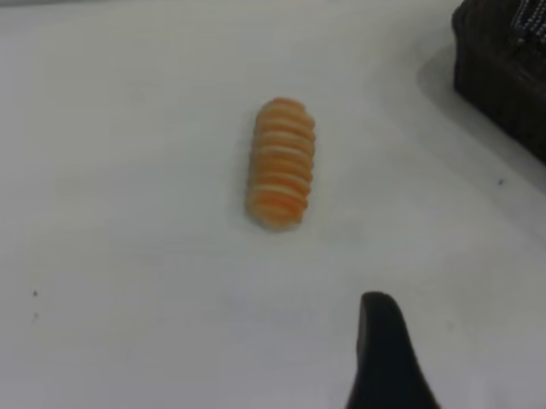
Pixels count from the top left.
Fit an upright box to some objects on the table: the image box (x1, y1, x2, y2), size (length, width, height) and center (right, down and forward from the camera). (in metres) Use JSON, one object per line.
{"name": "orange ridged bread roll", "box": [247, 98, 316, 229], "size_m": [0.143, 0.062, 0.042], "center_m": [0.008, -0.041, 0.528]}

